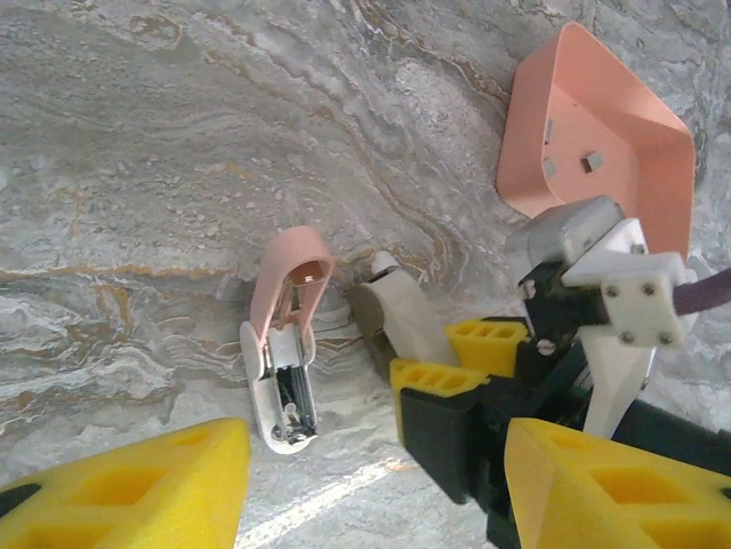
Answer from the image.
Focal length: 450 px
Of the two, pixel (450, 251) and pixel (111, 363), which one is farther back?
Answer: Pixel (450, 251) is more distant.
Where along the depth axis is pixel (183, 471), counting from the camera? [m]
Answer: I'd say 0.068m.
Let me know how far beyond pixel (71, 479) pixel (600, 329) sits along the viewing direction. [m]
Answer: Roughly 0.064m farther from the camera.
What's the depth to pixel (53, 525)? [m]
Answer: It's roughly 0.058m from the lens.
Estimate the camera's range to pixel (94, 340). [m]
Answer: About 0.181m.
